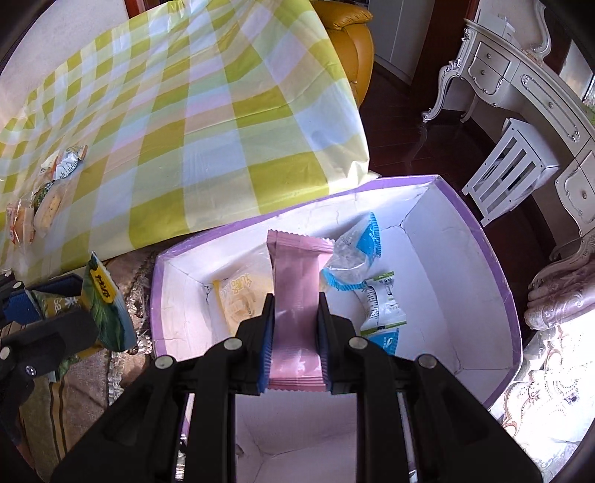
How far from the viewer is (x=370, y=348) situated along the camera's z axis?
74 mm

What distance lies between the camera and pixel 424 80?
1.039m

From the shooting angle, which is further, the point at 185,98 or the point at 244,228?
the point at 185,98

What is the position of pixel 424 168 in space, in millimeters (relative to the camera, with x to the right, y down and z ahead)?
(647, -387, 982)

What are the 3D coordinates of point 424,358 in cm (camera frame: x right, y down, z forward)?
(4.5, 4.0, 6.4)

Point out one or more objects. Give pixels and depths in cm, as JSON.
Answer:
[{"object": "pink snack bar", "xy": [296, 290], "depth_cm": 10.8}, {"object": "box", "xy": [483, 267], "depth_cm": 18.6}, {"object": "yellow-green checked cloth", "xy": [204, 129], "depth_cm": 20.1}, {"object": "yellow-white packet", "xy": [241, 297], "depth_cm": 22.5}]

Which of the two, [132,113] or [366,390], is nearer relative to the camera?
[366,390]

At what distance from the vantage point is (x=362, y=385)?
6.0cm

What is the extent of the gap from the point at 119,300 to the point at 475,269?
0.304 meters

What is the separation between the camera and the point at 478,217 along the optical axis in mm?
854

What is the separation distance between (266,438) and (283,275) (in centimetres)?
23.5

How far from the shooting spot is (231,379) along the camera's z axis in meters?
0.064

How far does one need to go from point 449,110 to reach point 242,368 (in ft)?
5.906

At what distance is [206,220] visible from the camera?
165 millimetres

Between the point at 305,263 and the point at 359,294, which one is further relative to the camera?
the point at 359,294

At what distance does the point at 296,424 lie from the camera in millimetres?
207

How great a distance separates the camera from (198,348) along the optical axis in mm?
205

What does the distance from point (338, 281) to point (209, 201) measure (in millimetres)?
151
